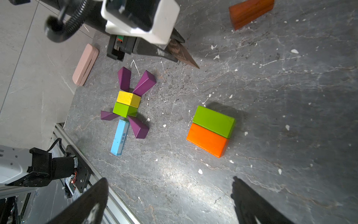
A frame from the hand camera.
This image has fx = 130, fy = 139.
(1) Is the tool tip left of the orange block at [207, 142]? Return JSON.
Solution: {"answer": true}
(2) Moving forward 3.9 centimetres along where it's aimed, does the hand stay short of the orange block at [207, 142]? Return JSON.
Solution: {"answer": true}
